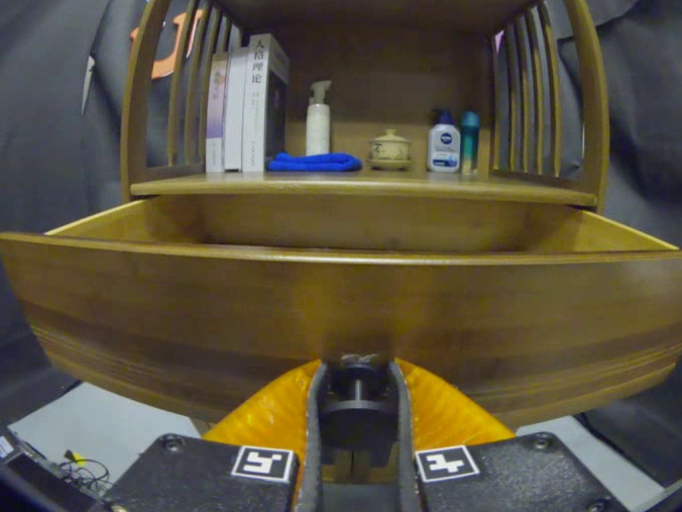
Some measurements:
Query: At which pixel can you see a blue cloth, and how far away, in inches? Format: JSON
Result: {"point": [314, 162], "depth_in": 19.1}
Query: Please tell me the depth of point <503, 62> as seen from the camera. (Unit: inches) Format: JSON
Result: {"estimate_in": 18.2}
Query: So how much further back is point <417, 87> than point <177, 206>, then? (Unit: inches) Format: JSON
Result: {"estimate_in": 7.3}
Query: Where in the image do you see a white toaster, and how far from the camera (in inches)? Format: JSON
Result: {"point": null, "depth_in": null}
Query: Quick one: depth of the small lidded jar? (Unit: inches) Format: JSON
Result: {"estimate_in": 20.8}
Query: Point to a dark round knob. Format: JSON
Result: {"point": [357, 389]}
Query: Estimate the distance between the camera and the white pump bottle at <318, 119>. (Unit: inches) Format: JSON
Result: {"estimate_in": 21.7}
